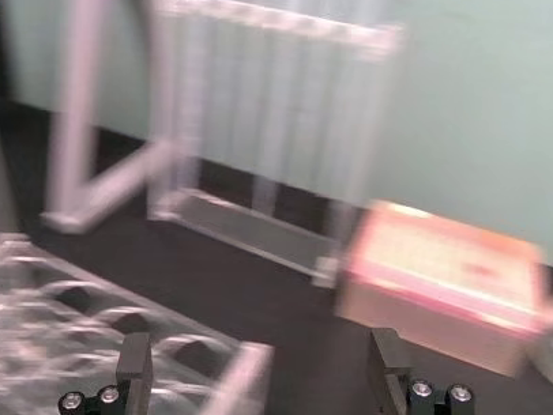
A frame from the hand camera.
the point at 37,94 or the point at 195,178 nearer to camera The point at 195,178 sits closer.
Along the viewing direction, how far away is the point at 526,374? Approximately 361 millimeters.
From this vantage point, how far off is the point at 74,100? Somewhere near 377 millimeters.
